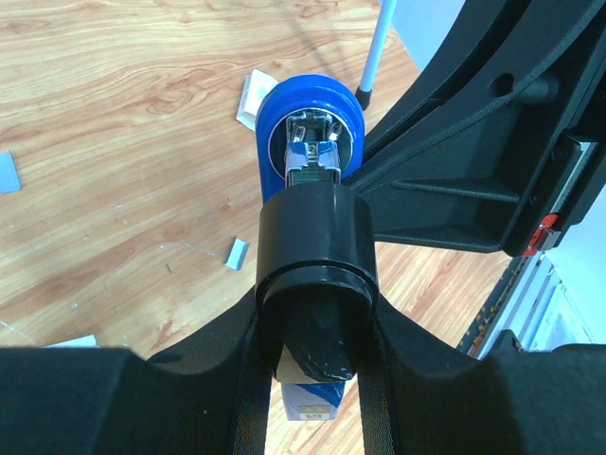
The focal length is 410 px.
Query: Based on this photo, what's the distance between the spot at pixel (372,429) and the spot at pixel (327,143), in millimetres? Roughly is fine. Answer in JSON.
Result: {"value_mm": 77}
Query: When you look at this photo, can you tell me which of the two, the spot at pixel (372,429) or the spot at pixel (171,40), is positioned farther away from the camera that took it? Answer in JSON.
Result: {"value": "spot at pixel (171,40)"}
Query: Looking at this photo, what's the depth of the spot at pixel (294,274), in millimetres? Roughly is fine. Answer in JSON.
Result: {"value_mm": 86}
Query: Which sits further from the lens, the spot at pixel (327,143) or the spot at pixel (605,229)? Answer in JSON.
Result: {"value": "spot at pixel (605,229)"}
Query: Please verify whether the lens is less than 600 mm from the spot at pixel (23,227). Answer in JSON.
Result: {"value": true}
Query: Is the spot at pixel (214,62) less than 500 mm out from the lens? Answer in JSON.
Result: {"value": true}
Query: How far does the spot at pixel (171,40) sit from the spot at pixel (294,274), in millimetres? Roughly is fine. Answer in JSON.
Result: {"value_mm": 351}
